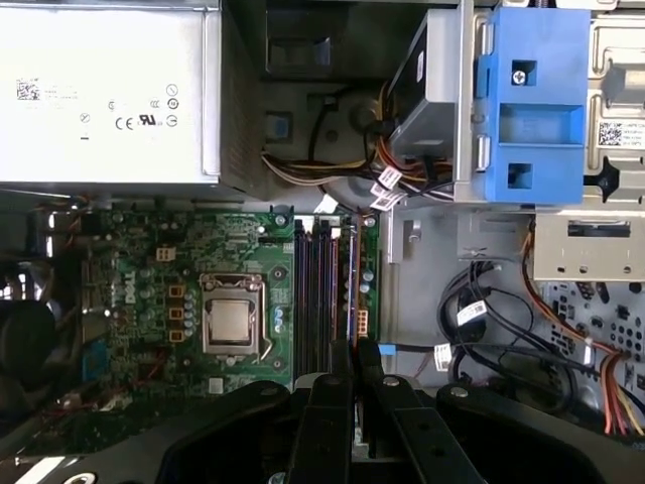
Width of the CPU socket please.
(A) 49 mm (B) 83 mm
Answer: A
